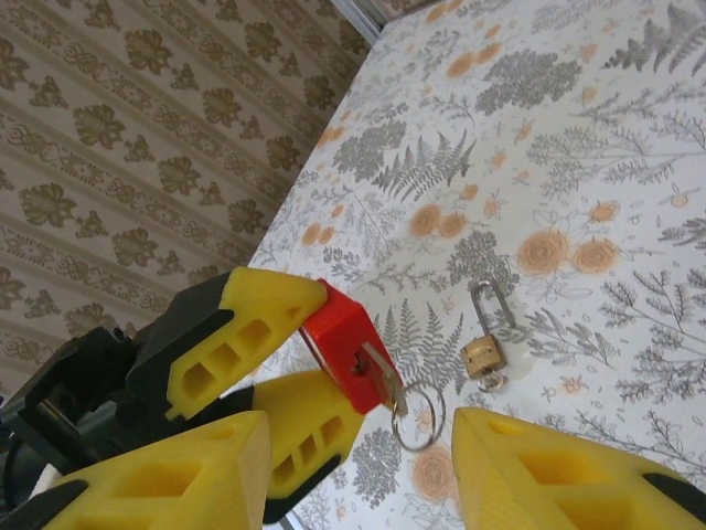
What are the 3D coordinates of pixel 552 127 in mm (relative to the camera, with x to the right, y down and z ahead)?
(186, -130, 405)

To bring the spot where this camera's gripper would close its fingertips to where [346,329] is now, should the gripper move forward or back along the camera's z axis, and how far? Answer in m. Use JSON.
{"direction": "forward", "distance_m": 0.052}

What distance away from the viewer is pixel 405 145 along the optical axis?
22.34 inches

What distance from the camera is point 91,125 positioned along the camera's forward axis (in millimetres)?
648

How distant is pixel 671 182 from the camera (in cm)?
30.4

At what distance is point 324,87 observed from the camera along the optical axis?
848 millimetres

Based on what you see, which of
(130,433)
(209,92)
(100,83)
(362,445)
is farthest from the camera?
(209,92)

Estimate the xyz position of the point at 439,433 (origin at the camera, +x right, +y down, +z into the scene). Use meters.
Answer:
(0.067, 0.135, 0.343)

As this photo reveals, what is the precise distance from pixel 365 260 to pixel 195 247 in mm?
393

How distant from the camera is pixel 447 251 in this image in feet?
1.406

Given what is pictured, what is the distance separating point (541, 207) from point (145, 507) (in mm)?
376

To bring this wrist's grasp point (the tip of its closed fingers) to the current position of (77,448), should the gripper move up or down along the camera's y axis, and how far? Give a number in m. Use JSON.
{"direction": "down", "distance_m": 0.025}

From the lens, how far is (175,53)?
693 mm

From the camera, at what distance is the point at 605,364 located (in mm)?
281

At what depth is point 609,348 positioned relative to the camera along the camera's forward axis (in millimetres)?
284

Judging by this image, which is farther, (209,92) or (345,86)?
(345,86)

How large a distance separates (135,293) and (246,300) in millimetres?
675

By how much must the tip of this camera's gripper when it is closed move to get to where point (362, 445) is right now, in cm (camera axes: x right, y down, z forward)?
(0.4, 13.0, 29.9)

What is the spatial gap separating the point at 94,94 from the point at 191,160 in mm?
166

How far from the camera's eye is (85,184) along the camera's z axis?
2.161 feet

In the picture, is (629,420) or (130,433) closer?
(130,433)

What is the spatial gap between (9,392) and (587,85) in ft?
2.853

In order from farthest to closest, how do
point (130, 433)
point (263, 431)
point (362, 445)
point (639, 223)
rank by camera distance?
1. point (362, 445)
2. point (639, 223)
3. point (130, 433)
4. point (263, 431)

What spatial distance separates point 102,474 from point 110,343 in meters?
0.111

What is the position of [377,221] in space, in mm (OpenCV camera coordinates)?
(27, -53, 534)

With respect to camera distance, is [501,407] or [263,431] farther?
[501,407]

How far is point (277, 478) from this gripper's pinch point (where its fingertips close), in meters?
0.089
